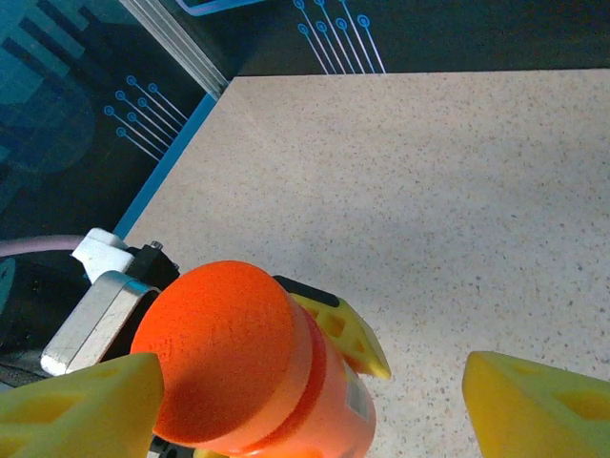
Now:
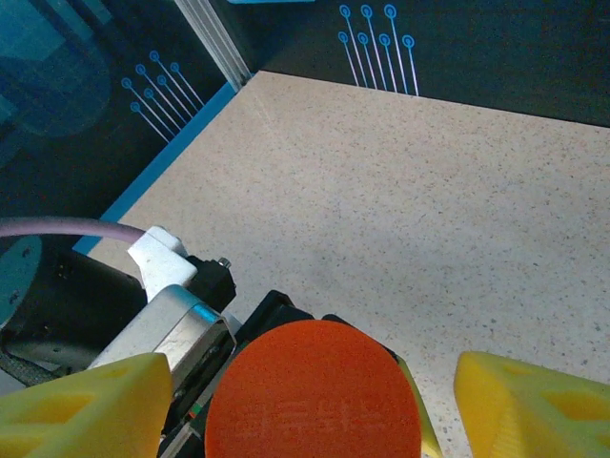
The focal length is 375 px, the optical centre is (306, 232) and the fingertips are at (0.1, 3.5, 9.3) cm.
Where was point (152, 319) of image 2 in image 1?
[92, 301]
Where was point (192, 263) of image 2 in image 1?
[130, 253]
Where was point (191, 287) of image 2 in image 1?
[128, 272]
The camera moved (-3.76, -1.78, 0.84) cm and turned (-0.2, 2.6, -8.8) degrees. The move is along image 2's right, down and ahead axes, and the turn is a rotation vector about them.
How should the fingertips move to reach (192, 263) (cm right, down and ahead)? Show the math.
Match in image 1: (130, 253)
Lens distortion: small
Corrected for the turn = (130, 253) rotated by (0.2, -2.6, 8.8) degrees = (108, 223)
Parallax in x = 108 - 192 = -84 px
Pixels from centre = 108 - 306 = -198 px
Depth = (focal length * move right - pixels from centre * move ahead) / parallax = (375 * (-3.76) - (-198) * 0.84) / (-84) = (-1410 - (-166.32)) / (-84) = -1243.68 / (-84) = 14.8 cm
Right of the camera = (x - centre x) * depth / focal length = (192 - 306) * 14.8 / 375 = -4.5 cm
Down from the camera = (y - centre y) * depth / focal length = (263 - 232) * 14.8 / 375 = 1.2 cm
Offset = (right, down, depth) - fingertips = (-4.5, 1.2, 14.8) - (0.1, 3.5, 9.3) = (-4.6, -2.3, 5.5) cm
Would the fingertips close on that exact spot? no
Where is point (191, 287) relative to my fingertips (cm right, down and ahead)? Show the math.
Match in image 1: (128, 272)
Lens distortion: small
Corrected for the turn = (128, 272) rotated by (0.2, -2.6, 8.8) degrees = (103, 242)
Parallax in x = 103 - 191 = -88 px
Pixels from centre = 103 - 306 = -203 px
Depth = (focal length * move right - pixels from centre * move ahead) / parallax = (375 * (-3.76) - (-203) * 0.84) / (-88) = (-1410 - (-170.52)) / (-88) = -1239.48 / (-88) = 14.1 cm
Right of the camera = (x - centre x) * depth / focal length = (191 - 306) * 14.1 / 375 = -4.3 cm
Down from the camera = (y - centre y) * depth / focal length = (287 - 232) * 14.1 / 375 = 2.1 cm
Offset = (right, down, depth) - fingertips = (-4.3, 2.1, 14.1) - (0.1, 3.5, 9.3) = (-4.4, -1.4, 4.8) cm
Would the fingertips close on that exact spot? no
